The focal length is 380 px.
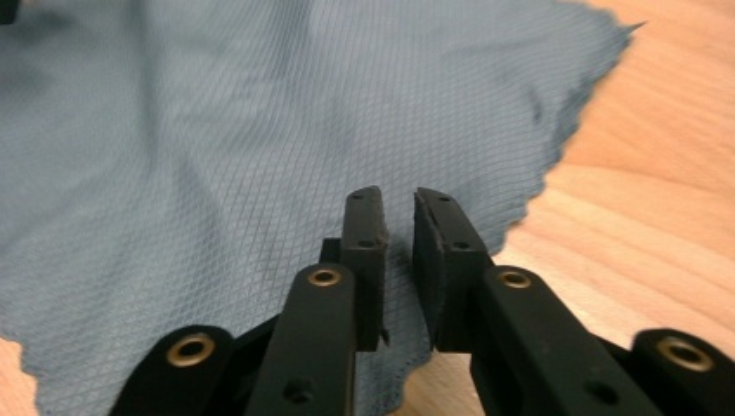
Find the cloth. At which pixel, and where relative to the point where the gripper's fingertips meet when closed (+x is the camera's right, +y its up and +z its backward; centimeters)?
(215, 130), offset (-6.6, 3.5, -2.9)

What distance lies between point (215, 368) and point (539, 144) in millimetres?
125

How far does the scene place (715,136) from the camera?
136mm

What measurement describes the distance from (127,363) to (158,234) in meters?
0.039

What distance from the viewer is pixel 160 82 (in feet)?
0.492

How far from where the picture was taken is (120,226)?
124mm

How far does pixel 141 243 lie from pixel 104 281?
0.049 ft

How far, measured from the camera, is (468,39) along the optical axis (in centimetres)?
16.3

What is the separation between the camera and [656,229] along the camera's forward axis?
119 millimetres

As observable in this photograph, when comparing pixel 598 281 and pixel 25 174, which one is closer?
pixel 598 281

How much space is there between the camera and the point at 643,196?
0.409ft

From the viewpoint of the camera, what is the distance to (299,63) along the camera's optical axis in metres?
0.157

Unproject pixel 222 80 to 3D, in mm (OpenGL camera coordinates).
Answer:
(-59, 52, -153)

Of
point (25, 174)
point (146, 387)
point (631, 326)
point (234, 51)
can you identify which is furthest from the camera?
point (234, 51)

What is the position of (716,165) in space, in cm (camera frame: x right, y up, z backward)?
(12.1, 1.5, -13.0)

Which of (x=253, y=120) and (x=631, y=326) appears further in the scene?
(x=253, y=120)

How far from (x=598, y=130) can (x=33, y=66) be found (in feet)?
0.761

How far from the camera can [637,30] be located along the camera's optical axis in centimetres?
16.3
